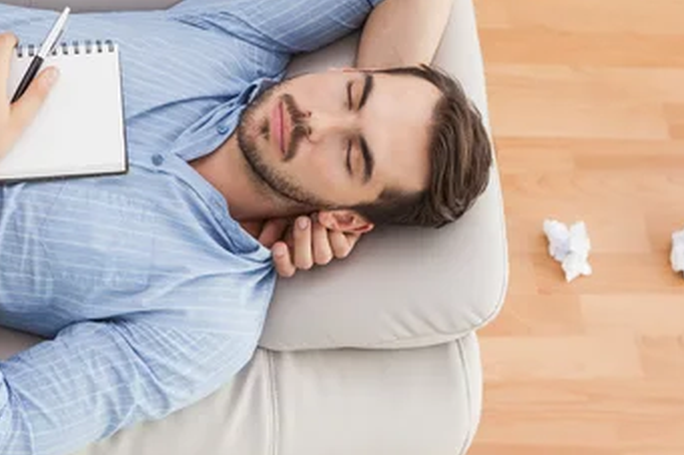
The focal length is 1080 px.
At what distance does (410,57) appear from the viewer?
1.67 meters

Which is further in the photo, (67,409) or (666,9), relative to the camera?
(666,9)

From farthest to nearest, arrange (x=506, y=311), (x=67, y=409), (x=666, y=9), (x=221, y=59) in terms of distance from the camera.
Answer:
(x=666, y=9)
(x=506, y=311)
(x=221, y=59)
(x=67, y=409)

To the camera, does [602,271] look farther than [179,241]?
Yes

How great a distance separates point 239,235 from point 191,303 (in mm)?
134

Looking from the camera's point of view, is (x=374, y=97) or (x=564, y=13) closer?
(x=374, y=97)

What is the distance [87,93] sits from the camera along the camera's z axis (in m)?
1.48

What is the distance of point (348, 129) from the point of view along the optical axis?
1.54m

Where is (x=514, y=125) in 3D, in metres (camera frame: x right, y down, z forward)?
(0.37, -0.22, 2.39)

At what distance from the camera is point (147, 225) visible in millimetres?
1521

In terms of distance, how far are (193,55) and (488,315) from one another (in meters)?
0.59

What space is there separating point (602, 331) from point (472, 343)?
64cm

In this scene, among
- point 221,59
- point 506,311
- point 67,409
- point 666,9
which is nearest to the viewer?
point 67,409

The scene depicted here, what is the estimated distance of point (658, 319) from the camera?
225cm

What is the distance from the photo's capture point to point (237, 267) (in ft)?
5.08

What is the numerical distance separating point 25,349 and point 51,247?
0.56 feet

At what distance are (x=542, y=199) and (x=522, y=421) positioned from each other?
49 cm

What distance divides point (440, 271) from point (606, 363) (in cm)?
77

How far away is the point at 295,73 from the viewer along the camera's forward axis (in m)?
1.78

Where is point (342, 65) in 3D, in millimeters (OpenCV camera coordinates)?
(0, -262, 1745)

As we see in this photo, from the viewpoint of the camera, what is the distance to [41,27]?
5.20 ft

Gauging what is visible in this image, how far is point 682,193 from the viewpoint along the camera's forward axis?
2388 millimetres

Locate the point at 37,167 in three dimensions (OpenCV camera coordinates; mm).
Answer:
(-417, -82, 1458)
